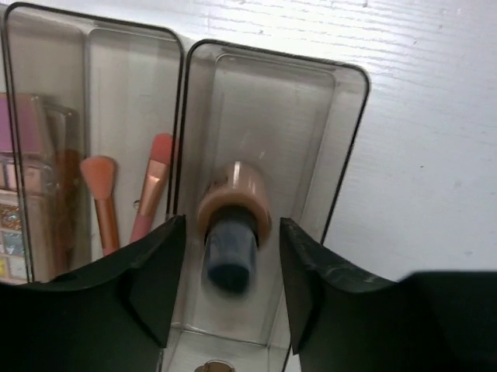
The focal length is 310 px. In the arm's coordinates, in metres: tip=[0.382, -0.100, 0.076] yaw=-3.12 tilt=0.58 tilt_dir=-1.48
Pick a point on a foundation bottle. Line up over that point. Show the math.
Foundation bottle: at (233, 213)
Going straight down, the gripper lands at: (231, 223)
Offset right in the image ≈ 0.002 m
Offset up in the image ≈ 0.011 m
Image right, in the arm's axes = (cos(yaw), sin(yaw)) = (cos(-3.12), sin(-3.12)) = (-1.000, -0.022)
Image up, in the arm's axes = (-sin(yaw), cos(yaw)) = (0.022, -1.000)
Move = offset right * image right + offset up * image up = 0.002 * (-1.000, -0.022) + 0.011 * (0.022, -1.000) = (-0.002, -0.011) m
Target = tip + move = (0.382, -0.100) + (-0.002, -0.011) = (0.380, -0.111) m
Distance to move = sqrt((-0.002)^2 + (-0.011)^2) = 0.011 m
Lined up to begin with (within 0.02 m)? 0.011 < 0.02, so yes
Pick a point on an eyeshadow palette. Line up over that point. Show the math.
Eyeshadow palette: at (12, 232)
Going straight down, the gripper lands at: (231, 223)
Offset right in the image ≈ -0.137 m
Offset up in the image ≈ -0.020 m
Image right, in the arm's axes = (cos(yaw), sin(yaw)) = (cos(-3.12), sin(-3.12)) = (-1.000, -0.022)
Image up, in the arm's axes = (-sin(yaw), cos(yaw)) = (0.022, -1.000)
Move = offset right * image right + offset up * image up = -0.137 * (-1.000, -0.022) + (-0.020) * (0.022, -1.000) = (0.137, 0.023) m
Target = tip + move = (0.382, -0.100) + (0.137, 0.023) = (0.519, -0.077) m
Distance to move = sqrt(0.137^2 + 0.023^2) = 0.139 m
Lined up to begin with (within 0.02 m)? 0.139 >= 0.02, so no
